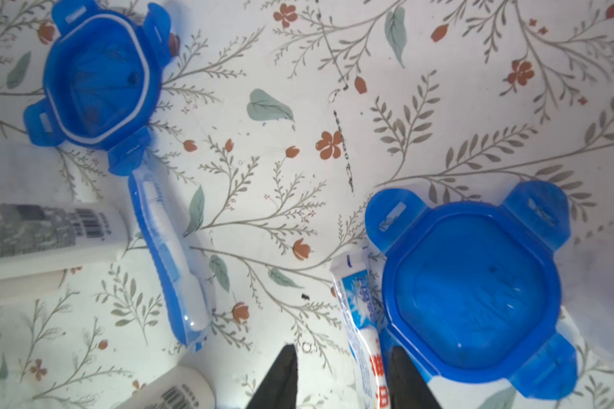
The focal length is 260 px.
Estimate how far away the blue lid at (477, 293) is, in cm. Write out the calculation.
Physical span ≈ 8.7 cm
Edges: (383, 298), (560, 289)
Span in the image = √((560 - 383)² + (298 - 289)²) = 177 px
Distance = focal length × physical span / span in the image = 260 × 8.7 / 177 = 12.8 cm
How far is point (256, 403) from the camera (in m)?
0.068
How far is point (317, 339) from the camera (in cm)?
15.6
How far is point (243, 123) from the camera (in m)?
0.166
